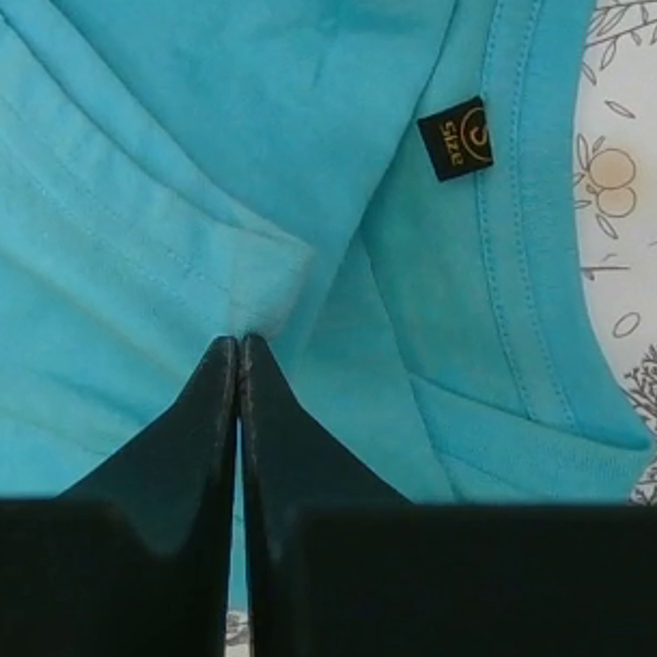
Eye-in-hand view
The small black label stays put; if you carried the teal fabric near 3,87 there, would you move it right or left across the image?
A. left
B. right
B
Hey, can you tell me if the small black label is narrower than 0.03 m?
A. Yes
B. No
A
